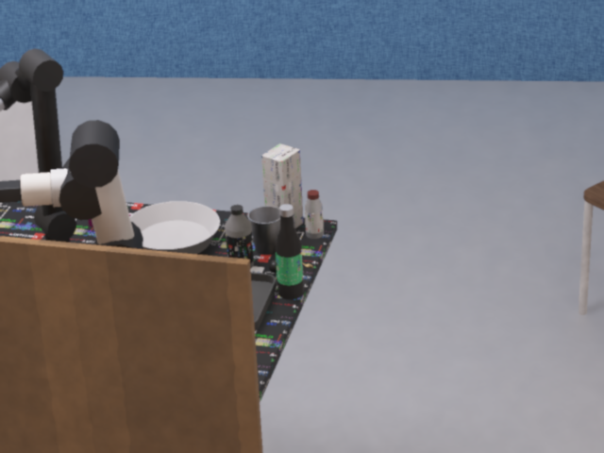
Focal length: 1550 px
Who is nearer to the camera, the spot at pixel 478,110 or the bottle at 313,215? Looks like the bottle at 313,215.
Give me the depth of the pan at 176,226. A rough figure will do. Somewhere near 3.9 metres.
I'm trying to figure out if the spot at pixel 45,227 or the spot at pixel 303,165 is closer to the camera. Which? The spot at pixel 45,227 is closer.
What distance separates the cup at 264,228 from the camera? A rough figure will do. Approximately 3.8 metres.
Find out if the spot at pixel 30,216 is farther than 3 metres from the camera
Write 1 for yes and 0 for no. 1
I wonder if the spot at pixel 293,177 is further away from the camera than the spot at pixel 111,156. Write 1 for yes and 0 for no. 1
